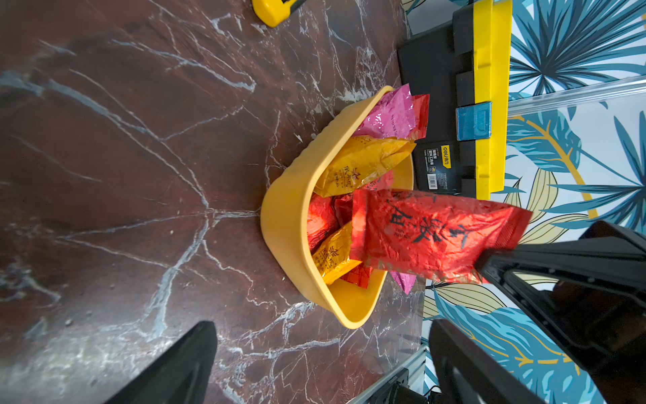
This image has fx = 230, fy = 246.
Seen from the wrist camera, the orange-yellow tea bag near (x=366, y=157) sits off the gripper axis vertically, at 0.03 m up.
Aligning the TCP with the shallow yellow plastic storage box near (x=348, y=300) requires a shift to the right.
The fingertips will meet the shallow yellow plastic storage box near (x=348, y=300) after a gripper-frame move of 0.03 m right, 0.11 m down and 0.11 m forward.
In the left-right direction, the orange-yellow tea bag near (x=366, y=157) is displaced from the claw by 0.04 m right.
